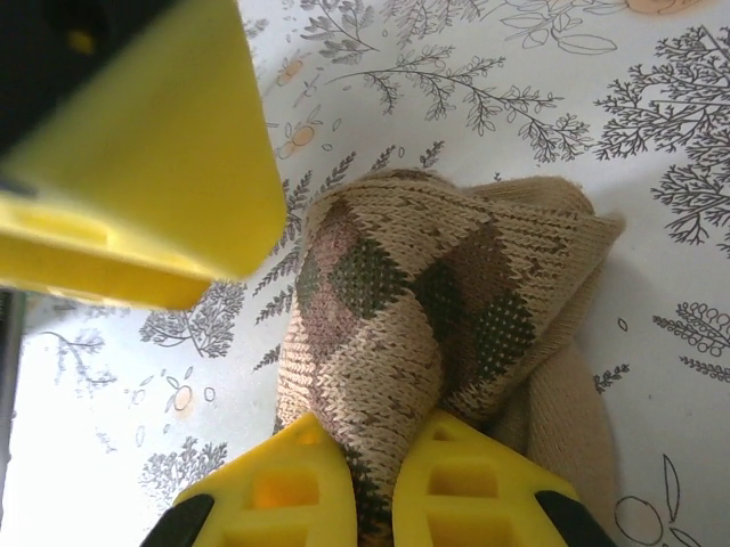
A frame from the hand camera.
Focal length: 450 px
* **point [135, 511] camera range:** 15.1 centimetres.
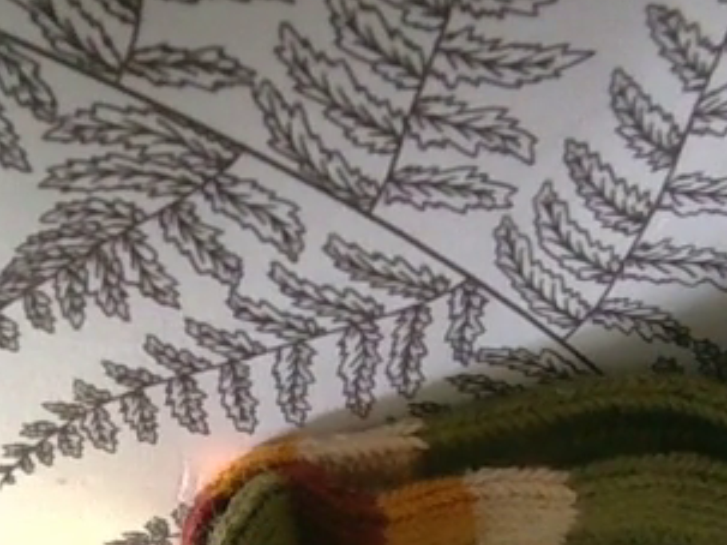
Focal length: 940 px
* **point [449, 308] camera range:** 8.0 centimetres.
